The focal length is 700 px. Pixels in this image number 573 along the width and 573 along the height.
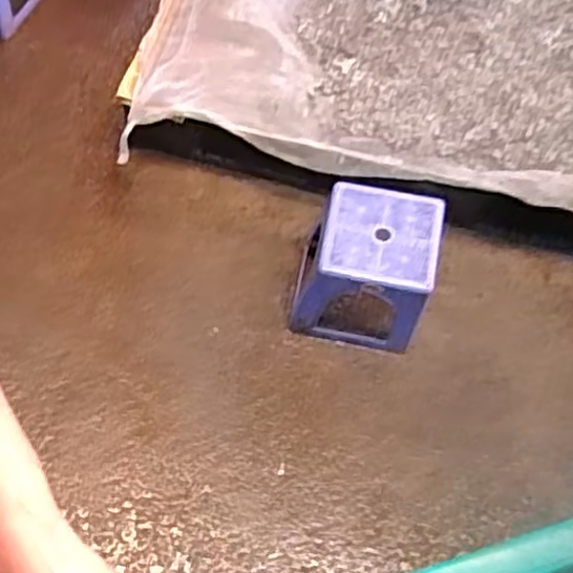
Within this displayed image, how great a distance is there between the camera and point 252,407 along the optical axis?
1.434 metres

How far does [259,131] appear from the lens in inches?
65.28

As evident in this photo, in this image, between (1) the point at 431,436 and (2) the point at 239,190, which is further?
(2) the point at 239,190

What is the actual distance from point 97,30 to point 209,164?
537 mm

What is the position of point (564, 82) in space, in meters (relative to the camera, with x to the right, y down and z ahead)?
(0.595, -0.428, 1.889)

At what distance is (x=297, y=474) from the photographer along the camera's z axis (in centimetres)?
137.5

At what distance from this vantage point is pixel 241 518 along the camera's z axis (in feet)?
4.262

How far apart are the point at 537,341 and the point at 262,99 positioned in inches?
31.34

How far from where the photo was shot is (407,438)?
4.759 ft

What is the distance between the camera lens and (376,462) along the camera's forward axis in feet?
4.628

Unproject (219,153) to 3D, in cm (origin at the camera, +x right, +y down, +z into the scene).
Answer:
(-16.5, -29.3, 171.4)

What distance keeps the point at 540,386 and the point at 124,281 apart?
2.969 ft

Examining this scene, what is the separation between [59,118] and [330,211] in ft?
2.592

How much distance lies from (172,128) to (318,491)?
87.5cm

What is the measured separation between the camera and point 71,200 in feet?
5.487

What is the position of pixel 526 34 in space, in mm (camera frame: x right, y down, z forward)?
(530, -559, 1975)

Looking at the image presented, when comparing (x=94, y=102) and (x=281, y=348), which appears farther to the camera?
(x=94, y=102)

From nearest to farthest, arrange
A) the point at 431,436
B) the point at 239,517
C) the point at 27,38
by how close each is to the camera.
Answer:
1. the point at 239,517
2. the point at 431,436
3. the point at 27,38

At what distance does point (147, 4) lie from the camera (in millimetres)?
1985

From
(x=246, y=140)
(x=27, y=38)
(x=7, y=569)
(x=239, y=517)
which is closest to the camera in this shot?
(x=7, y=569)

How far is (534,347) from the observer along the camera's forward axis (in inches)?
64.21

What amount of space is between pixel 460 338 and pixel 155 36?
0.974m
